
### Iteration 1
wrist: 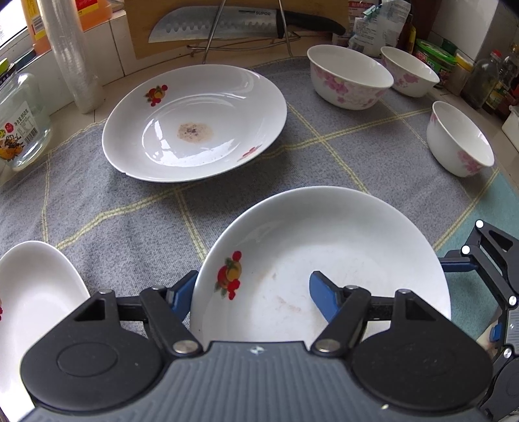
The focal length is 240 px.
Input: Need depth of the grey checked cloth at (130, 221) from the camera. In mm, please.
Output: roughly 181 mm
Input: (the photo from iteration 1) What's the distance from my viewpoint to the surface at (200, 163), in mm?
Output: roughly 203 mm

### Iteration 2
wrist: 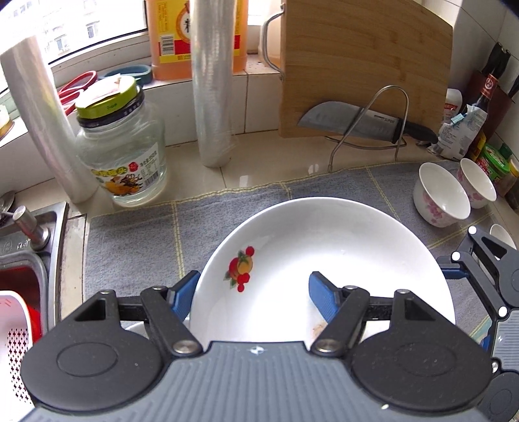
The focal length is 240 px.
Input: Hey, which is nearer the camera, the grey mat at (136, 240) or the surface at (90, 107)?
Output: the surface at (90, 107)
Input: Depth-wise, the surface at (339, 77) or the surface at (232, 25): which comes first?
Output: the surface at (232, 25)
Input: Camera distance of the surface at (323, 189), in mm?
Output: roughly 323 mm
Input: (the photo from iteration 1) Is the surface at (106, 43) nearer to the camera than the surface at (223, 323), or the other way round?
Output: the surface at (223, 323)
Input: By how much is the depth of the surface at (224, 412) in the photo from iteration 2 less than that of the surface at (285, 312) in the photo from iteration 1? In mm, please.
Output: 112 mm
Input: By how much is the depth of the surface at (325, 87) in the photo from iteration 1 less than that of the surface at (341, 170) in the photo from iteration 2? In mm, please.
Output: 109 mm
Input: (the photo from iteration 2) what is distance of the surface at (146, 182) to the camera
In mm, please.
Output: roughly 271 mm
